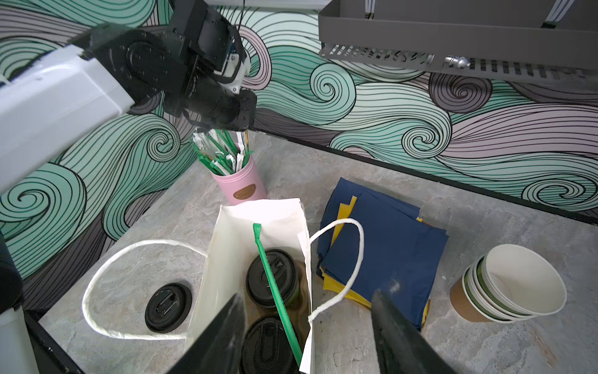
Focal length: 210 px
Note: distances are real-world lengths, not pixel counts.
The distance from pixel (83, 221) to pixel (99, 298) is 19.6 cm.
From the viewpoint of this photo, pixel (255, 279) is 34.7 cm away.
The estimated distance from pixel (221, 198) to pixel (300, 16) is 49.8 cm.
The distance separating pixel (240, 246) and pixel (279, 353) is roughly 14.6 cm.
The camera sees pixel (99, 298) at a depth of 49.4 cm.
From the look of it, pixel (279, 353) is 28.1 cm from the camera.
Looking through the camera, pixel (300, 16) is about 50.2 cm away.
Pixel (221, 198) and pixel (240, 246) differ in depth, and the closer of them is pixel (240, 246).
